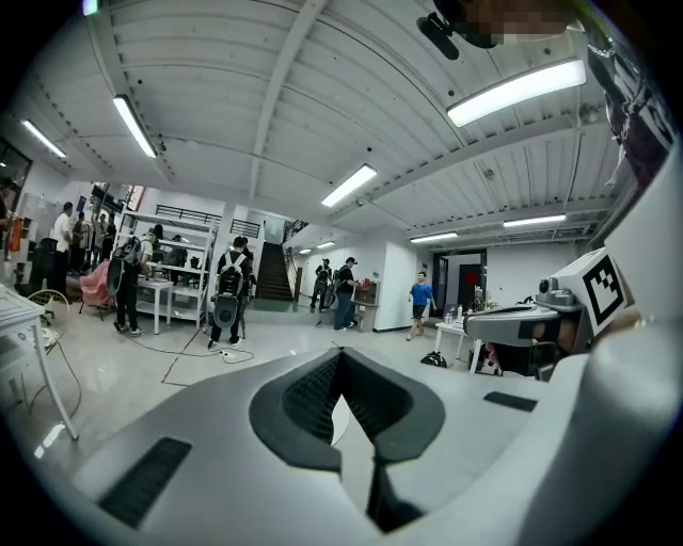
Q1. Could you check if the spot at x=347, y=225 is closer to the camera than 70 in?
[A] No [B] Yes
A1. A

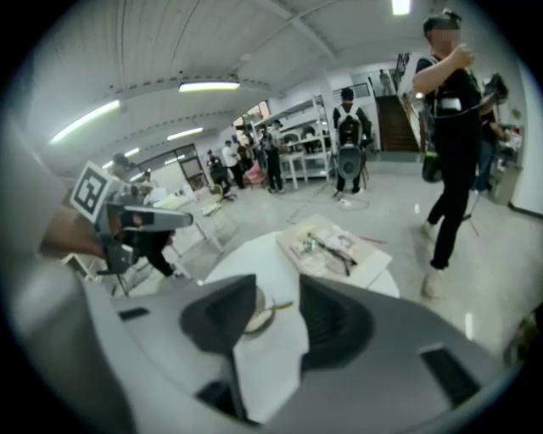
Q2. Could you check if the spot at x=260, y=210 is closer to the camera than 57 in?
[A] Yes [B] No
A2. B

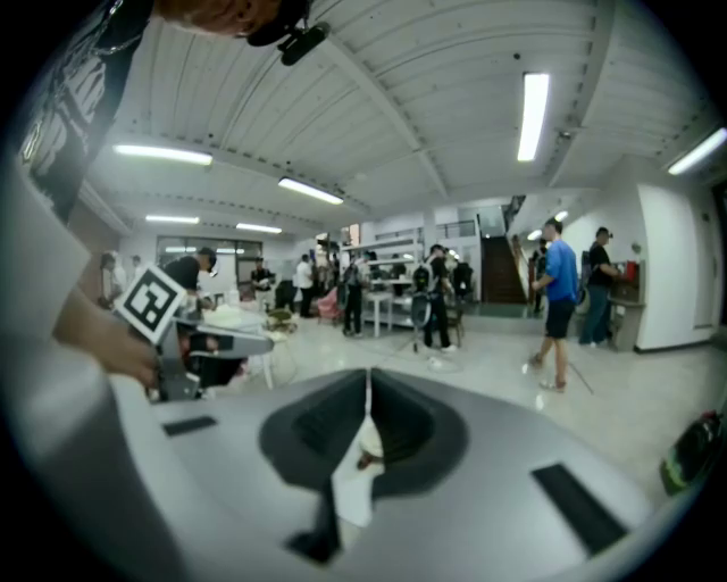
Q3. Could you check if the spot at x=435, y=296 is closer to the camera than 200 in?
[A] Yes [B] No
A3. A

